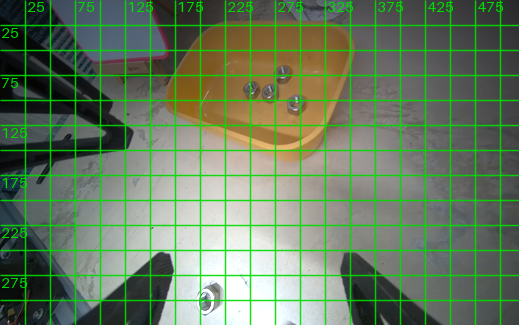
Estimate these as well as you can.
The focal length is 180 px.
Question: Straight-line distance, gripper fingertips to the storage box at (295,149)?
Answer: Roughly 11.3cm

